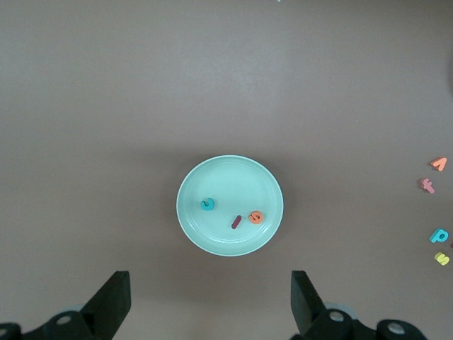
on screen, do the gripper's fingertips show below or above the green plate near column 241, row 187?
below

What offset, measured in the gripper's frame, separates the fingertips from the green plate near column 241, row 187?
34 mm right; 3 mm up; 362 mm forward

